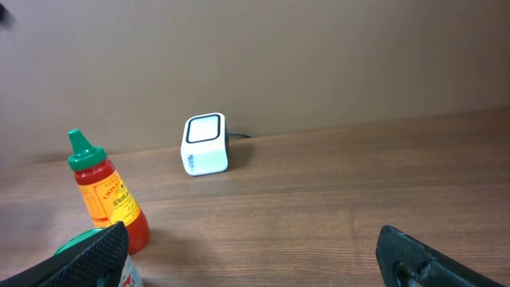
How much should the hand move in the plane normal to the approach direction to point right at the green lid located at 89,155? 0.193 meters to the left, 0.068 meters down
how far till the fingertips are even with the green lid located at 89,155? 0.195 meters
